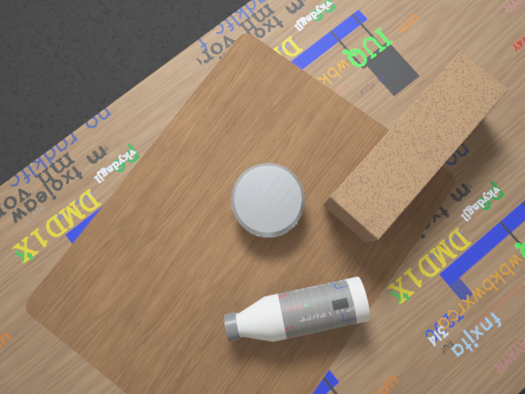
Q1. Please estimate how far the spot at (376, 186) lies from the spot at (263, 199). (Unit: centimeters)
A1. 13

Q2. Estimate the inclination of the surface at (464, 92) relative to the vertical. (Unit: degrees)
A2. 90

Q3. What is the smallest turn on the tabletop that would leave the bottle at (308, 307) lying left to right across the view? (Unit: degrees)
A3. 12

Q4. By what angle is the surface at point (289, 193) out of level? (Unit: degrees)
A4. 0

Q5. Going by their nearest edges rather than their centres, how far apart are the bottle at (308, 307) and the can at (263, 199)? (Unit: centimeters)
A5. 6

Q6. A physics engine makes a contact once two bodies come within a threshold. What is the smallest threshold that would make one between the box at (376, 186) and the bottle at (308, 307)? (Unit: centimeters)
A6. 4

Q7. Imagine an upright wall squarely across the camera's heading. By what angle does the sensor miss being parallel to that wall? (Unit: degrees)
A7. 82

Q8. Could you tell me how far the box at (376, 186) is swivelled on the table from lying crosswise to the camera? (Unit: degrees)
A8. 48

